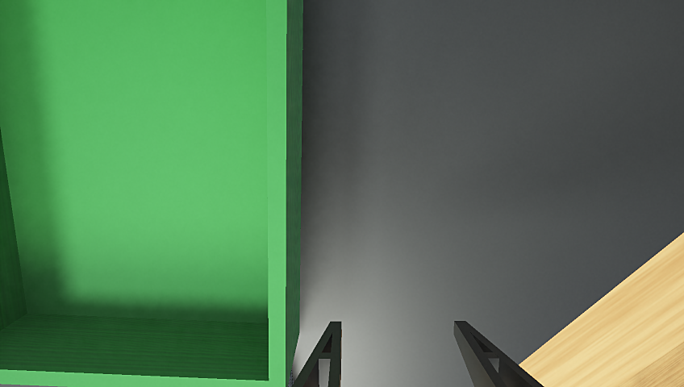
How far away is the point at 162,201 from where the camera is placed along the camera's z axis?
0.21 meters

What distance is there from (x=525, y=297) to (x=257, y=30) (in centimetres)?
19.6

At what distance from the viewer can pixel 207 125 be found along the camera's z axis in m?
0.20

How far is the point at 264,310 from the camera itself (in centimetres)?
22.3

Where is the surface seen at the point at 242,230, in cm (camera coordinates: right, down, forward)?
(-5.2, 1.9, 21.3)

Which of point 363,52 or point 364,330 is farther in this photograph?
point 364,330

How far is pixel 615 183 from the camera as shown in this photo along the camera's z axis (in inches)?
8.15

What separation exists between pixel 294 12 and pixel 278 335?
0.14m

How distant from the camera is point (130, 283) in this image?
0.22 meters

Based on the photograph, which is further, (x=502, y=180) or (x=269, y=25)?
(x=502, y=180)

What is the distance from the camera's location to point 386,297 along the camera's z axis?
22.3 centimetres

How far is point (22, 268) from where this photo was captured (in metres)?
0.22

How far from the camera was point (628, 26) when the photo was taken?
19.1 centimetres

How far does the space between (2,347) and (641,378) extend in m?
1.16

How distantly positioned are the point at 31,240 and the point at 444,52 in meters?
0.24

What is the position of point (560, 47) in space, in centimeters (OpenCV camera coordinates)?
(10.4, -7.0, 19.4)

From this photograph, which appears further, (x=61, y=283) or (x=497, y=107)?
(x=61, y=283)
